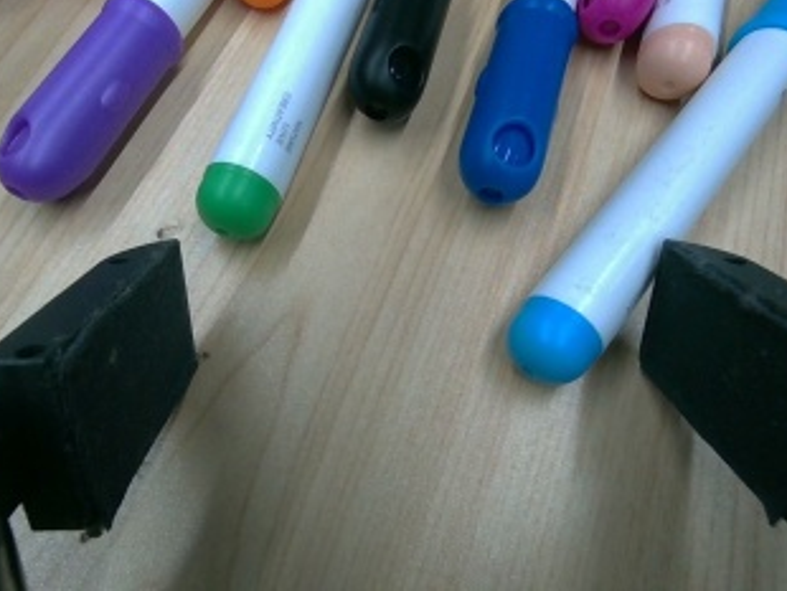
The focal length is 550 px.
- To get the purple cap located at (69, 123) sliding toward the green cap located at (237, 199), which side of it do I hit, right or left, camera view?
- Left.
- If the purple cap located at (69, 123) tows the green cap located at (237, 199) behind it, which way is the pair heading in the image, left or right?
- Left.
